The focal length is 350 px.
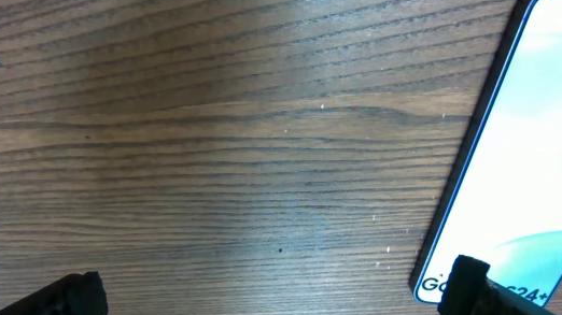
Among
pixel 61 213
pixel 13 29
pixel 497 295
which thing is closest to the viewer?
pixel 497 295

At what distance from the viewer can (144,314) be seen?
198 millimetres

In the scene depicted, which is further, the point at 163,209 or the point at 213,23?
the point at 163,209

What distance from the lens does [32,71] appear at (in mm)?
144

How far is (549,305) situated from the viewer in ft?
0.696

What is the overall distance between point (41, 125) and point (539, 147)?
225 mm

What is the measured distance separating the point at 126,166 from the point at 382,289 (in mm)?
155

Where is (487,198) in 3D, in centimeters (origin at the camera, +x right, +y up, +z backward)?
(9.8, -2.0, -17.2)

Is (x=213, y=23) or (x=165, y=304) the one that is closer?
(x=213, y=23)

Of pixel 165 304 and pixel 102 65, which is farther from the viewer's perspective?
pixel 165 304

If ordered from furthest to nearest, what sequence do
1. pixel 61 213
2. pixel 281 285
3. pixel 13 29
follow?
pixel 281 285 → pixel 61 213 → pixel 13 29

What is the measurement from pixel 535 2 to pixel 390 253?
12.8 centimetres

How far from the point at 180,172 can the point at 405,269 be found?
133 millimetres

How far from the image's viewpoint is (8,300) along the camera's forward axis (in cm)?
18.9

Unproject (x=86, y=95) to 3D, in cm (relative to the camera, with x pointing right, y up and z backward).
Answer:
(-8.5, 2.7, -14.9)

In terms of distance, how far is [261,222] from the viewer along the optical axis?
17.8 centimetres

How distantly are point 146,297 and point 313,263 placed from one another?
9.7 centimetres

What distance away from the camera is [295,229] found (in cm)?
18.1

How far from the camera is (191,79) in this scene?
0.149 metres

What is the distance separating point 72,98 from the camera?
149mm

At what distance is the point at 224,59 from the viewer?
0.147 meters

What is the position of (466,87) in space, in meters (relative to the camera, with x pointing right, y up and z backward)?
(0.081, 0.031, -0.158)

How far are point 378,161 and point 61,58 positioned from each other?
14.7cm
